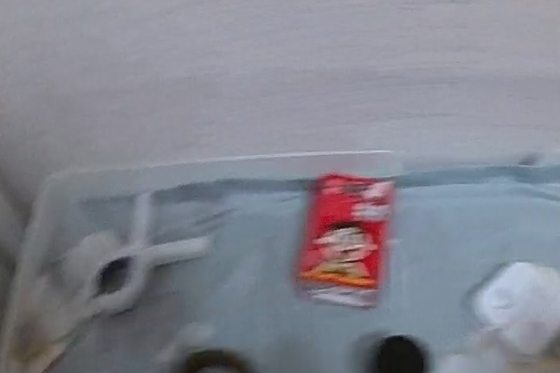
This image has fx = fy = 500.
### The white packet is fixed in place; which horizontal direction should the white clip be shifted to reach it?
right

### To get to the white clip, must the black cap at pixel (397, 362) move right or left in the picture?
left

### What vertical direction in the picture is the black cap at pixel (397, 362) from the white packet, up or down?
down

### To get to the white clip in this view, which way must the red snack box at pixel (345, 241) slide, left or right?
left

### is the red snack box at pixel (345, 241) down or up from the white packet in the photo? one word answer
up

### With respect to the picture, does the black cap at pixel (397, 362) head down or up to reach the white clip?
up

